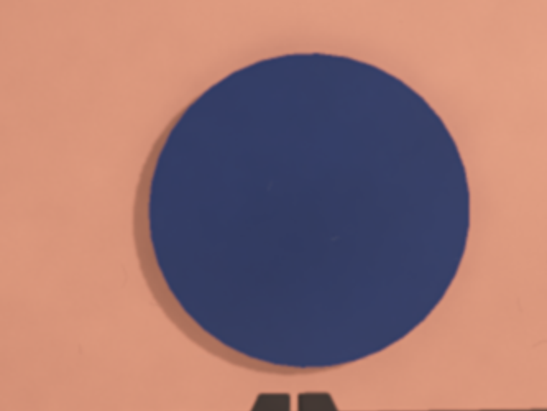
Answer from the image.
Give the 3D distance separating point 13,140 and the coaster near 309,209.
8.3 centimetres
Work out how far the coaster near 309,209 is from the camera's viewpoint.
20.5 centimetres
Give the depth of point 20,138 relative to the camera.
20.7 centimetres
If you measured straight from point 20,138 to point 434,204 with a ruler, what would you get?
11.5 centimetres
